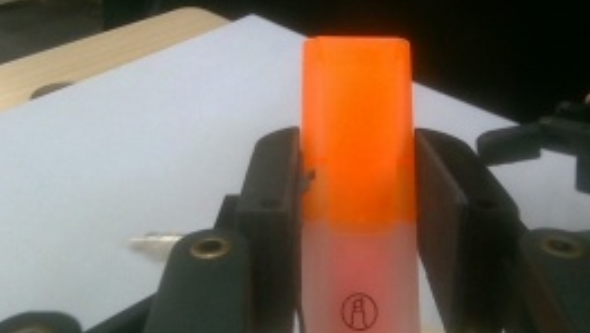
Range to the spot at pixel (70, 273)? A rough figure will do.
That's 0.28 meters.
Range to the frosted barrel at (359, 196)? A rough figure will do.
That's 0.08 meters.
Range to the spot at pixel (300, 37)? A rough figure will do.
That's 0.56 meters.
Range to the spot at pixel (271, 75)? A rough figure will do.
That's 0.49 meters.
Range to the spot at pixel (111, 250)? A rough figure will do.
That's 0.30 meters.
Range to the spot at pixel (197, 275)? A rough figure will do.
That's 0.06 meters.
